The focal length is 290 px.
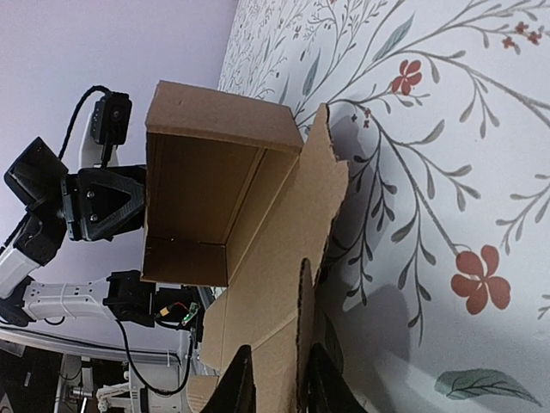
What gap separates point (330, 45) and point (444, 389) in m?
0.172

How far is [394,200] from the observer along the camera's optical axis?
0.314 feet

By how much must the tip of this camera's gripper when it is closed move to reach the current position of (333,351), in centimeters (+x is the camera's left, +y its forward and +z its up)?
(-2.3, 2.0, -1.0)

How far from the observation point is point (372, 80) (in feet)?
0.371

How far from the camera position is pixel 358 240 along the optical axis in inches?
4.37

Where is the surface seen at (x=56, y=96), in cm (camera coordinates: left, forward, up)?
(53.6, 54.2, 26.3)

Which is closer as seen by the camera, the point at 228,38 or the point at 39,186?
the point at 39,186

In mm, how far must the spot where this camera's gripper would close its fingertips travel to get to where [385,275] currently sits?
46

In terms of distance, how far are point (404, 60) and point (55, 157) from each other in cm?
34.8

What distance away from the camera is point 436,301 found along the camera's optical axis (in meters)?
0.072

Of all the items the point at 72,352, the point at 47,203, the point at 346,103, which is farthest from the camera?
the point at 72,352

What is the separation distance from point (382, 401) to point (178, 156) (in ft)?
0.589

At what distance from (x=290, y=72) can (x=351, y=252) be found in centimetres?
15.1

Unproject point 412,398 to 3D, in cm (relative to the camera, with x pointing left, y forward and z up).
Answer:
(-4.2, 7.0, -6.0)

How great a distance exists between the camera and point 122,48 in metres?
0.592

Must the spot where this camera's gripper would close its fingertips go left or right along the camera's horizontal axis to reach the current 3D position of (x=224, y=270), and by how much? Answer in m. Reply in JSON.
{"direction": "left", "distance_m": 0.047}

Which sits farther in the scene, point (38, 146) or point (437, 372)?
point (38, 146)

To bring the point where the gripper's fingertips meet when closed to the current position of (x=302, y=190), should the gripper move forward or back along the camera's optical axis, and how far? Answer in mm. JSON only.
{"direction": "forward", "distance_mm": 40}

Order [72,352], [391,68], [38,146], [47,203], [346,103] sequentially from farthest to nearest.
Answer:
[72,352]
[47,203]
[38,146]
[346,103]
[391,68]

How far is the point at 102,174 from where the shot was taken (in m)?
0.223

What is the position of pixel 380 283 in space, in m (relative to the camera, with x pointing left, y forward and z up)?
(-0.036, 0.096, -0.027)

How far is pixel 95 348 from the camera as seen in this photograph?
60.7 cm

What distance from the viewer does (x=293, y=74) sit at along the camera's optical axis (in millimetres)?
201

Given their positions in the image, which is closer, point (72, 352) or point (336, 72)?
point (336, 72)

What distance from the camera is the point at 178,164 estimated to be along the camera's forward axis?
19.4 centimetres

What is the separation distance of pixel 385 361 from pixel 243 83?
1.181 feet

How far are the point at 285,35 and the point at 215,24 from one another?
1.893 ft
